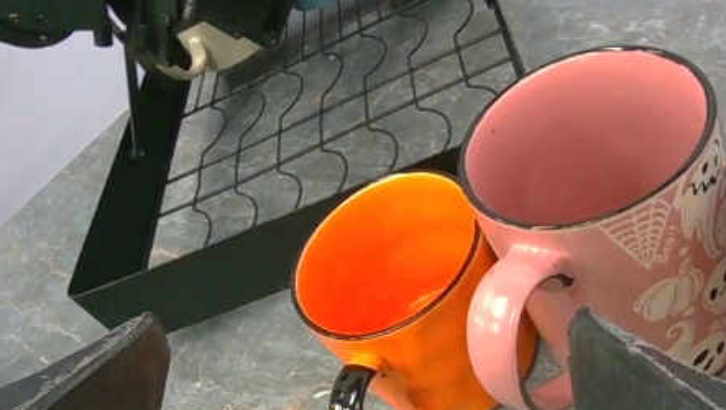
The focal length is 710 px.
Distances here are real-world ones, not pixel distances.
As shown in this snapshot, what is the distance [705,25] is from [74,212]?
0.53 metres

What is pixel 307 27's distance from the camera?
669mm

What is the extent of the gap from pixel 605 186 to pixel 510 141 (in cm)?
5.1

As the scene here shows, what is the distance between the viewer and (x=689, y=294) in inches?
9.36

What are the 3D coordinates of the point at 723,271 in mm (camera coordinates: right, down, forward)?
(126, 23, 244)

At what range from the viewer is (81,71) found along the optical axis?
795 mm

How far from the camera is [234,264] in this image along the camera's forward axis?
0.38 metres

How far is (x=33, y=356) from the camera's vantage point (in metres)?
0.52

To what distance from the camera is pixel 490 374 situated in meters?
0.22

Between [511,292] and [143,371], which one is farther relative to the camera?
[511,292]

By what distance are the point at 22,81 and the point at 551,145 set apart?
657 mm

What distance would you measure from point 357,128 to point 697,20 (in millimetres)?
229

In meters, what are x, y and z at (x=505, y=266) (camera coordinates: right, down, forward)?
(0.045, 0.020, 0.224)

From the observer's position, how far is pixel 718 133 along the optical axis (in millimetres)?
220

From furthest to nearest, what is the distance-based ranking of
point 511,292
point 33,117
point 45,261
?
point 33,117, point 45,261, point 511,292

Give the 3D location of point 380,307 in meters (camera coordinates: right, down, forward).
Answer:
(0.009, 0.050, 0.344)

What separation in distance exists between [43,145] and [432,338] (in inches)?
25.91

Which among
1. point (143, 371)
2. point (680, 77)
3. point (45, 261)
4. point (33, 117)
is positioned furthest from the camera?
point (33, 117)

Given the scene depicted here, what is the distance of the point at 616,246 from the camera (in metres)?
0.22

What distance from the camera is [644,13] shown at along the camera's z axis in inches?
18.11

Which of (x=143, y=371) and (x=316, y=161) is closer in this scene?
(x=143, y=371)

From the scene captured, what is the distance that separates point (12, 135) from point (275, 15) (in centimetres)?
41.9

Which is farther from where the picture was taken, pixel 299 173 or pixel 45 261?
pixel 45 261
